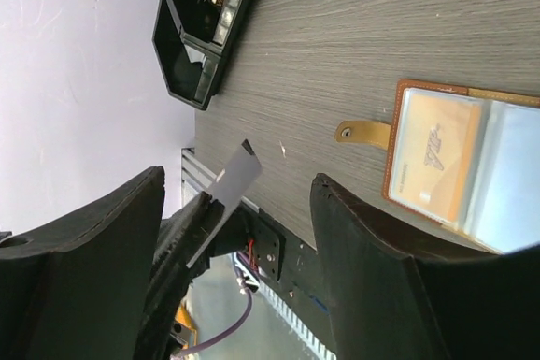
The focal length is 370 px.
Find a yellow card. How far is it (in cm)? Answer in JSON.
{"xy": [437, 133], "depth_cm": 26.4}
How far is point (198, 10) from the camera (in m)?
0.56
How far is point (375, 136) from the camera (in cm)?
32.0
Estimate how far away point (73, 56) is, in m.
0.67
